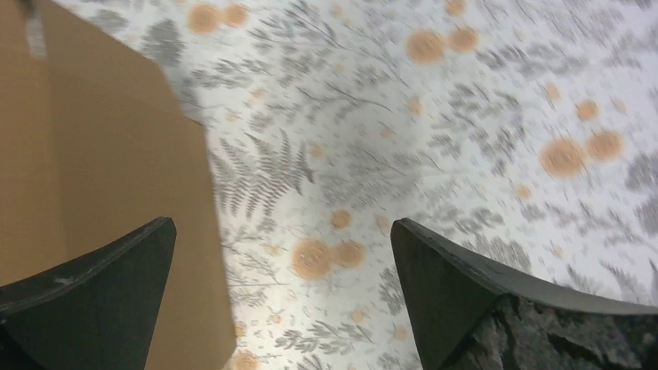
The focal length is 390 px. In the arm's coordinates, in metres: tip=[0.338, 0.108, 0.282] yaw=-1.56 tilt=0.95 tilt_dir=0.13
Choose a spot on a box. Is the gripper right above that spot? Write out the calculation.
Box: pixel (60, 146)
Where the gripper would land: (330, 212)
Gap right in the image ≈ -0.150 m
Gap up in the image ≈ 0.046 m
Image right, in the arm's axes = (cos(yaw), sin(yaw)) = (cos(-1.56), sin(-1.56)) = (0.011, -1.000)
Image up, in the arm's axes = (-sin(yaw), cos(yaw)) = (1.000, 0.011)
Move = gap right · image right + gap up · image up = -0.150 · (0.011, -1.000) + 0.046 · (1.000, 0.011) = (0.044, 0.151) m
Goal = tip + move = (0.338, 0.108) + (0.044, 0.151) = (0.382, 0.259) m
Distance to move = √(0.044² + 0.151²) = 0.157 m
Lined up (within 0.02 m)? 0.157 ≥ 0.02, so no
